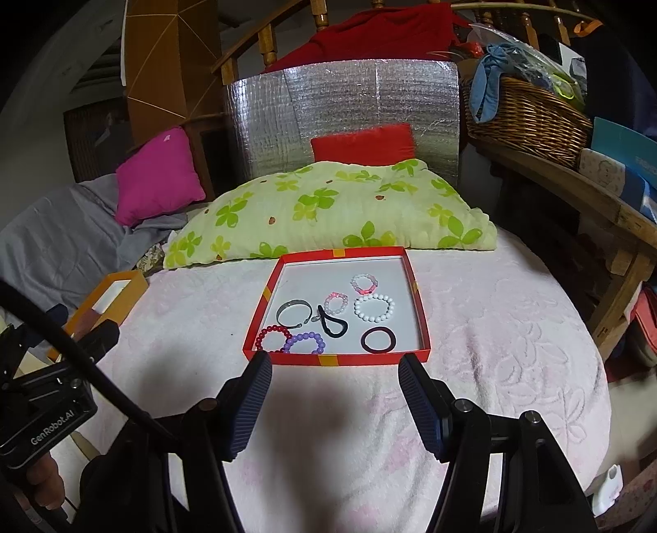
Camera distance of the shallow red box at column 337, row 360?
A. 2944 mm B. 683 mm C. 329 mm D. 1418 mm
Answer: C
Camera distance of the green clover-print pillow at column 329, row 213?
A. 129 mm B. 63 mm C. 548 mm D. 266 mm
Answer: C
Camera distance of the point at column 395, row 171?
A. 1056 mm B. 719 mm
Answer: B
